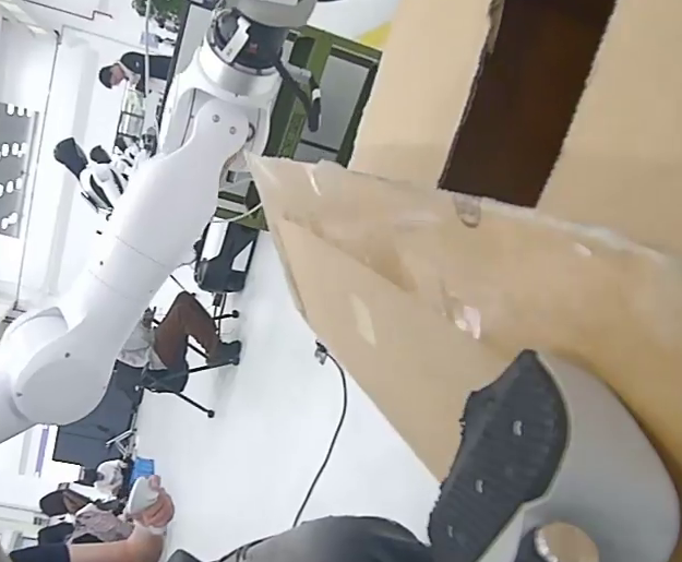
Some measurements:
What's the depth to the spot at pixel (40, 102)?
Answer:
593 cm.
Along the viewing direction, how far away is the spot at pixel (68, 213)?
Answer:
597 cm.
depth from camera for the spot at pixel (284, 365)
Answer:
267 cm.
